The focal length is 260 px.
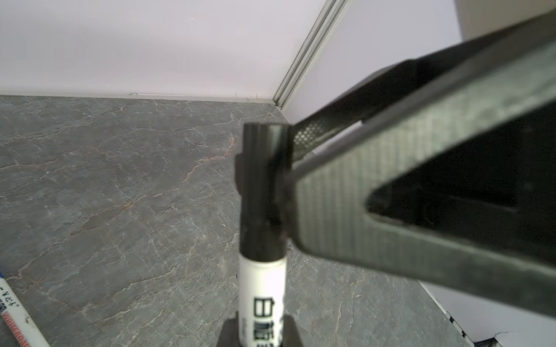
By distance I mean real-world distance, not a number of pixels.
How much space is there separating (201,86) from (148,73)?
0.409 ft

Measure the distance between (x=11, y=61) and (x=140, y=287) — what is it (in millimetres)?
344

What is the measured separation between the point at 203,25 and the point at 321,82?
342 millimetres

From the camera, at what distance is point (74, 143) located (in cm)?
33.1

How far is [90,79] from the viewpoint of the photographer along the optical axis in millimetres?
406

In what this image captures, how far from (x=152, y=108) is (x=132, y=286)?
0.31 metres

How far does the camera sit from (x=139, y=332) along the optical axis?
240 mm

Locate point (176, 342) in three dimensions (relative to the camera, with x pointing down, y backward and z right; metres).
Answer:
(0.165, -0.252, -0.106)

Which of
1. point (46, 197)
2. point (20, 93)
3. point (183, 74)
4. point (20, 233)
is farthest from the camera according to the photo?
point (183, 74)

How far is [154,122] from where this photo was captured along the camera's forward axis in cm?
43.9

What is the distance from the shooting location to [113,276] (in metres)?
0.26

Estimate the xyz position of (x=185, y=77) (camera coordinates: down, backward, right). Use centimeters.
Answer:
(-18.6, -53.2, -19.4)

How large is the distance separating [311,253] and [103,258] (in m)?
0.30

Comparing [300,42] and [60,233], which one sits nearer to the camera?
[60,233]

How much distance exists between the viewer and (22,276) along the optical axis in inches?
8.57

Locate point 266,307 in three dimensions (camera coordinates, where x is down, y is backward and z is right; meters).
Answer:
(0.034, -0.068, -0.003)

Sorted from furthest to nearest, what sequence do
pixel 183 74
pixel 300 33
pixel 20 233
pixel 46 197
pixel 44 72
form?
pixel 300 33 > pixel 183 74 > pixel 44 72 > pixel 46 197 > pixel 20 233

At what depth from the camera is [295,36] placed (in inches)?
26.39

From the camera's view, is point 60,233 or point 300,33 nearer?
point 60,233

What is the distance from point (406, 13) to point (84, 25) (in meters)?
0.60

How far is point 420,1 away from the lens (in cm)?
56.8

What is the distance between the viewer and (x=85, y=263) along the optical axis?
25.2 centimetres

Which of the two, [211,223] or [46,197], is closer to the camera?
[46,197]
